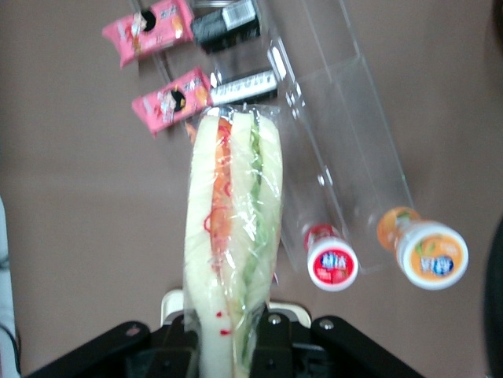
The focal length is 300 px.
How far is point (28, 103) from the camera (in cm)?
50.8
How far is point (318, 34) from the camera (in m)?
0.448
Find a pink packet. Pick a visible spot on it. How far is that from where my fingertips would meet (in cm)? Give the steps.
Where the fingertips would meet: pixel (235, 293), depth: about 15.5 cm
Pink packet: pixel (142, 33), depth: about 40.5 cm
Forward = object depth - fingertip depth = 40.5 - 15.5 = 25.0 cm
Right of the fingertips: about -14.2 cm
Down from the fingertips: about -26.4 cm
Distance = sqrt(forward^2 + right^2 + down^2) = sqrt(25.0^2 + (-14.2)^2 + (-26.4)^2) = 39.0 cm
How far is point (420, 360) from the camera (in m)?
0.528
